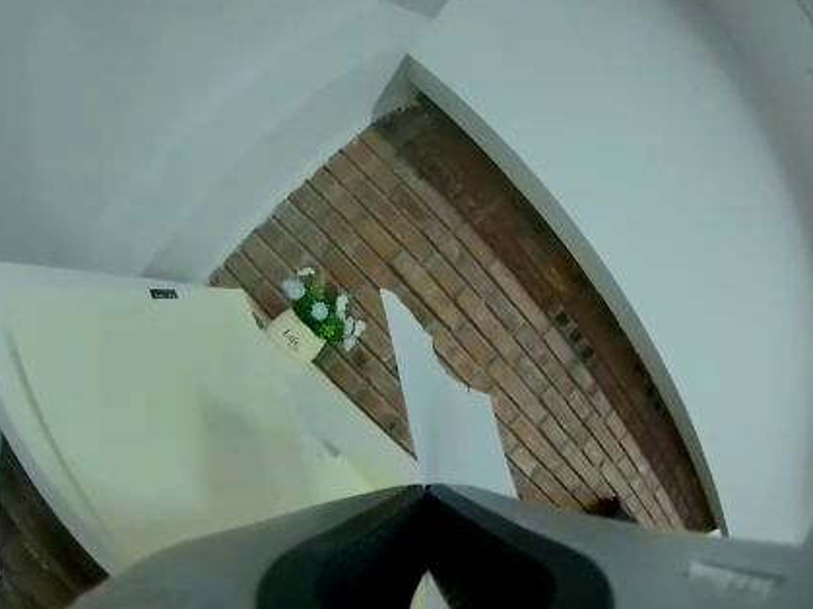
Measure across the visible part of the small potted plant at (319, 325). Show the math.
True size ~ 16.0 cm
Opposite edges: (289, 302), (349, 348)
Size in the image = sqrt((349 - 289)**2 + (348 - 302)**2) = 76 px
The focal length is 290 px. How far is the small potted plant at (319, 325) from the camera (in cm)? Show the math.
Distance = focal length * true size / size in the image = 290 * 16.0 / 76 = 61.1 cm
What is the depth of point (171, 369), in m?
0.207
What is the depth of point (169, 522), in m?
0.138
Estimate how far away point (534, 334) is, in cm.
75.4
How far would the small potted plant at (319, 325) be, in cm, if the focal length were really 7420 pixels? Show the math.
Distance = focal length * true size / size in the image = 7420 * 16.0 / 76 = 1562.1 cm
